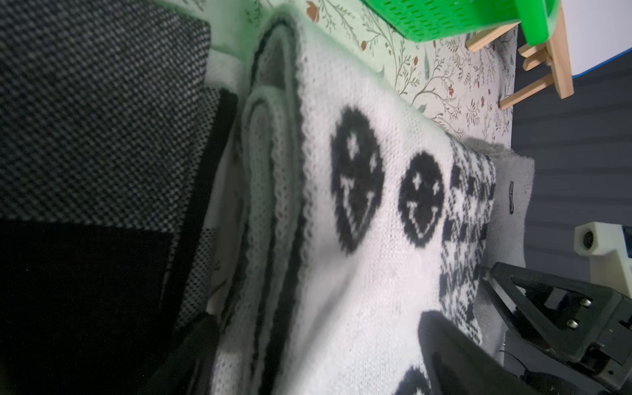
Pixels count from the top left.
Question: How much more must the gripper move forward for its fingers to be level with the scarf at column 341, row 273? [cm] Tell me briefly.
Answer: Roughly 1.5 cm.

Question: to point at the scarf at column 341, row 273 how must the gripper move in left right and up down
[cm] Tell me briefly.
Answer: Move the gripper 1.2 cm right and 1.1 cm up.

